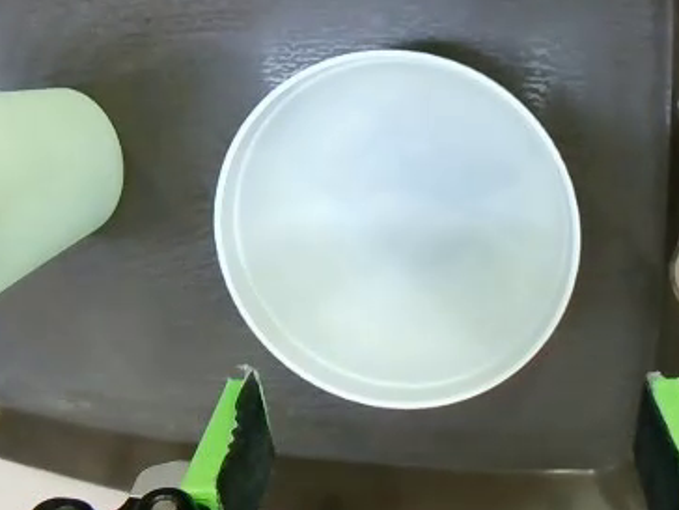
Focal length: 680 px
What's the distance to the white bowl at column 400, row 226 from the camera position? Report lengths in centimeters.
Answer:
24.7
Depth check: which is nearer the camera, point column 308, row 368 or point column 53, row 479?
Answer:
point column 308, row 368
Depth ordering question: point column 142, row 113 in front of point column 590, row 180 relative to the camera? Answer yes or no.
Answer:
no
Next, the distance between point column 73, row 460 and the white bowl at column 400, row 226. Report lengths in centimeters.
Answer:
21.5
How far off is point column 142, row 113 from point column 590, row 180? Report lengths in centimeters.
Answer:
18.1
